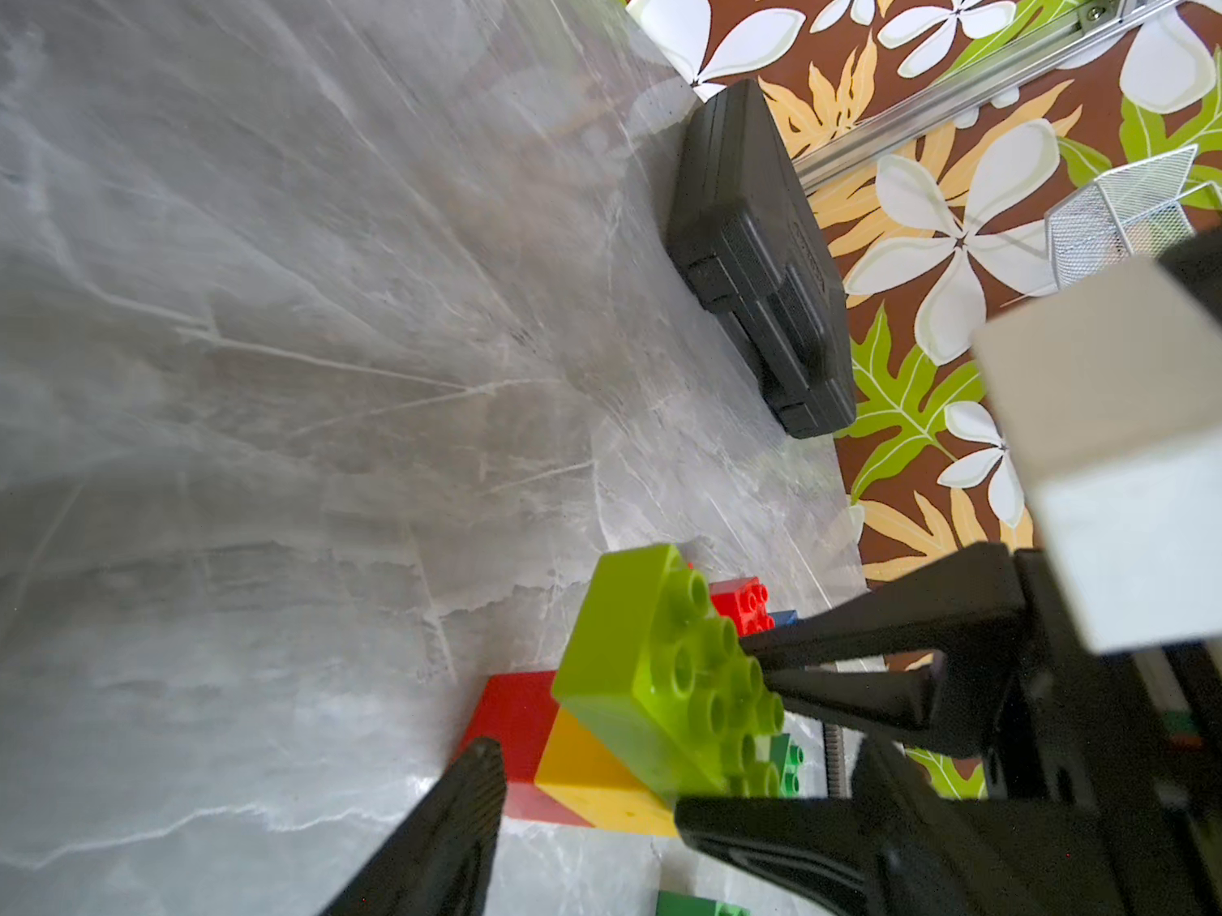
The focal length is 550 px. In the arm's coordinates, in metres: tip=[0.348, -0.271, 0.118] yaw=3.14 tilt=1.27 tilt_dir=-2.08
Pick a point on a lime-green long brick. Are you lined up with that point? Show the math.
Lime-green long brick: at (658, 679)
Going straight down, the gripper lands at: (678, 769)
Error right in the picture ≈ -0.002 m
Error up in the picture ≈ 0.013 m
Picture right, in the arm's axes = (cos(yaw), sin(yaw)) = (cos(3.14), sin(3.14)) = (-1.000, 0.002)
Picture up, in the arm's axes = (-sin(yaw), cos(yaw)) = (-0.002, -1.000)
Move = error right × picture right + error up × picture up = -0.002 × (-1.000, 0.002) + 0.013 × (-0.002, -1.000) = (0.002, -0.013) m
Target = tip + move = (0.348, -0.271) + (0.002, -0.013) = (0.350, -0.284) m
Distance to move = √(0.002² + (-0.013)²) = 0.013 m
Lined up (within 0.02 m)? 0.013 < 0.02, so yes
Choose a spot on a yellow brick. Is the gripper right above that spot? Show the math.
Yellow brick: at (581, 774)
Going straight down, the gripper lands at: (678, 769)
Error right in the picture ≈ 0.027 m (as if seen from straight overhead; perspective puts the point's pixel left of the landing spot)
Error up in the picture ≈ 0.000 m
Picture right, in the arm's axes = (cos(yaw), sin(yaw)) = (cos(3.14), sin(3.14)) = (-1.000, 0.002)
Picture up, in the arm's axes = (-sin(yaw), cos(yaw)) = (-0.002, -1.000)
Move = error right × picture right + error up × picture up = 0.027 × (-1.000, 0.002) + 0.000 × (-0.002, -1.000) = (-0.027, 0.000) m
Target = tip + move = (0.348, -0.271) + (-0.027, 0.000) = (0.321, -0.271) m
Distance to move = √((-0.027)² + 0.000²) = 0.027 m
Lined up (within 0.02 m)? 0.027 ≥ 0.02, so no
